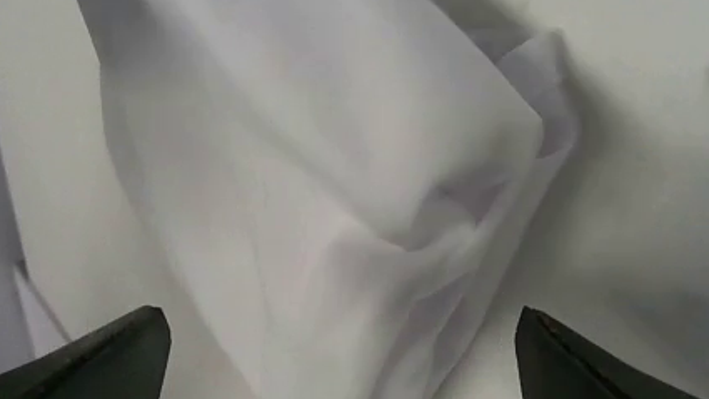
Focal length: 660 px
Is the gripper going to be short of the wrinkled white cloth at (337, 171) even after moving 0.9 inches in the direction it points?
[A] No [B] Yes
[B]
